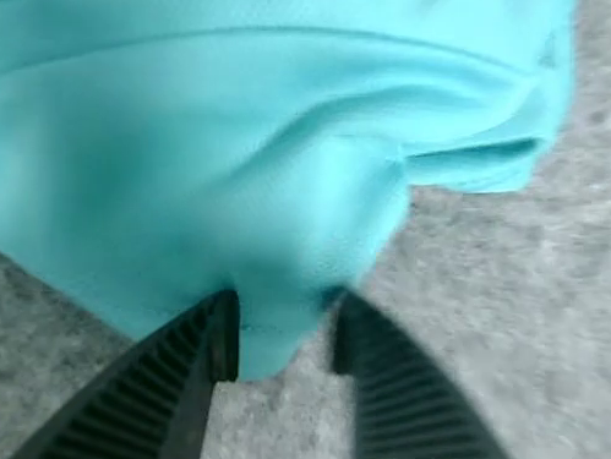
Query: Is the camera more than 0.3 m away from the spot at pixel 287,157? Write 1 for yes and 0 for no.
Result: 0
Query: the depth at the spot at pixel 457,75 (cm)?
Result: 13.4 cm
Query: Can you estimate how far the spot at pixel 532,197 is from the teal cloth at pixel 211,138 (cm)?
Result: 8.5 cm
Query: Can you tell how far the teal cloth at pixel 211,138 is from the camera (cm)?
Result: 13.3 cm
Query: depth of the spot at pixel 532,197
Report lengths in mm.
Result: 147 mm
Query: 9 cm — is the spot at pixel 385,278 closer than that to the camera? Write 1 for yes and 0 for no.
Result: 0
